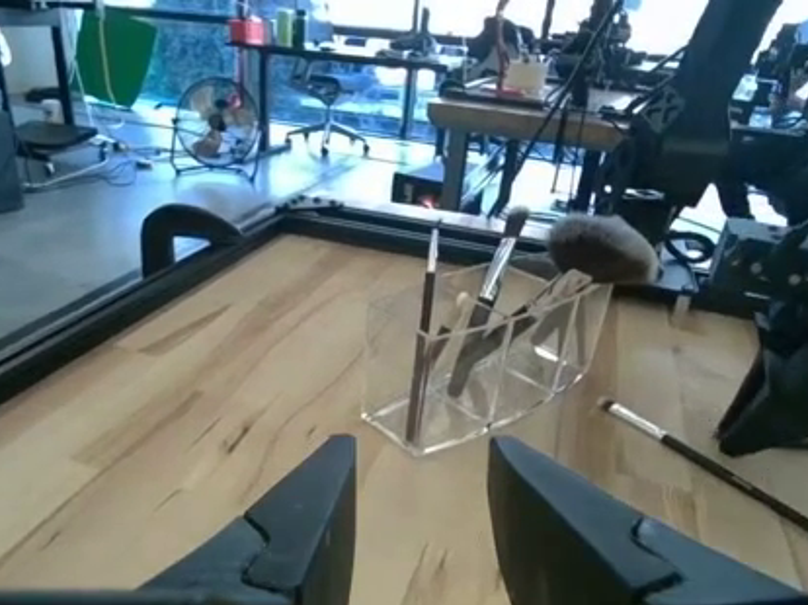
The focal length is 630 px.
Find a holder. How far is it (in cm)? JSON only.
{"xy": [479, 399], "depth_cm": 40.0}
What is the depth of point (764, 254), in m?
0.337
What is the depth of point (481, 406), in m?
0.403
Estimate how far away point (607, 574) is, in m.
0.065
